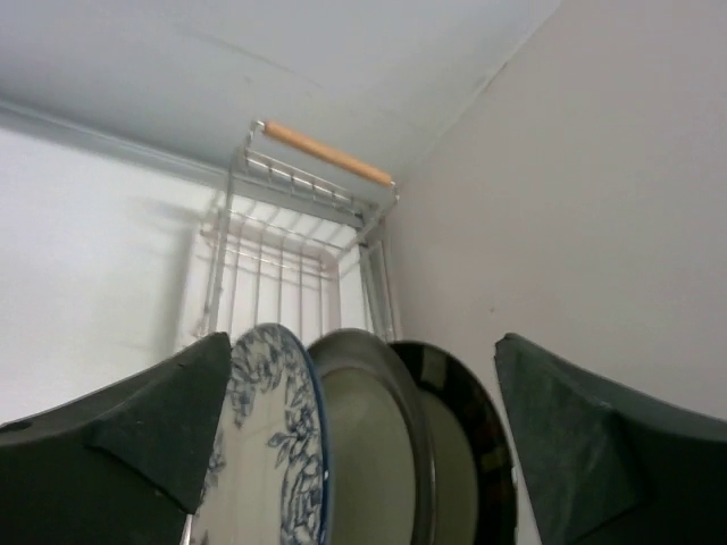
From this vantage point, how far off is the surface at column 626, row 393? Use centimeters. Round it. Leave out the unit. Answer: 9
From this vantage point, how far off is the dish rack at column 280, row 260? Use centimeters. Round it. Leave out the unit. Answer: 56
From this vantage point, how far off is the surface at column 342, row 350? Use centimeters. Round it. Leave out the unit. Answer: 33
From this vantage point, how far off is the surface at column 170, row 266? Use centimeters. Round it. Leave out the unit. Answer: 48
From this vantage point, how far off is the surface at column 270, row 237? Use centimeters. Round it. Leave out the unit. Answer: 56
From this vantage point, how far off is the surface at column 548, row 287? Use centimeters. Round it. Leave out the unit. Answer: 48
